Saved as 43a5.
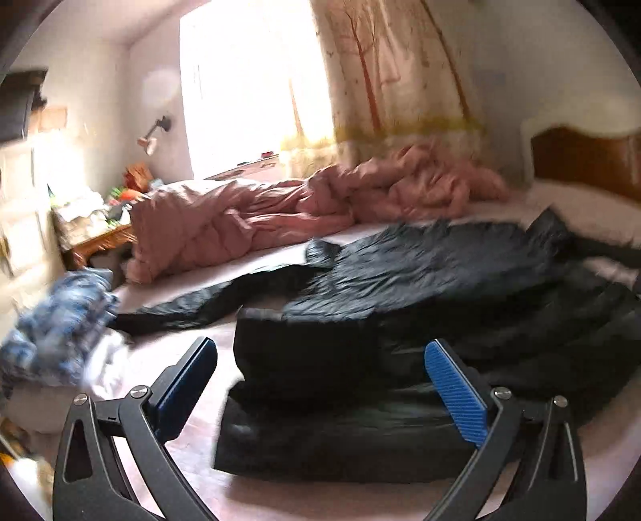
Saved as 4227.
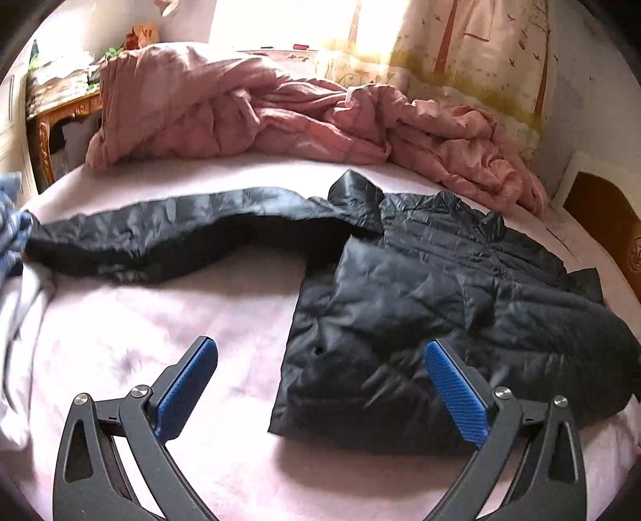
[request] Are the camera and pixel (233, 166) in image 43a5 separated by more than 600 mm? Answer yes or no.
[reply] yes
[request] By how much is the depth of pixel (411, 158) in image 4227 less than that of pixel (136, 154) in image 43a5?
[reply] 749 mm
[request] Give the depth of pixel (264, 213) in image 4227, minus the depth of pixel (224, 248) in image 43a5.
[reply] -455 mm
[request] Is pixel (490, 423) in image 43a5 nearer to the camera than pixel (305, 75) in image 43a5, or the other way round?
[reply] pixel (490, 423) in image 43a5
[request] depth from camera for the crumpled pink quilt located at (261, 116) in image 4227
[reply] 428 mm
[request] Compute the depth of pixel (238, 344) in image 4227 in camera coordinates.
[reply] 171 mm
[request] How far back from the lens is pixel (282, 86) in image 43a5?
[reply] 1080 mm
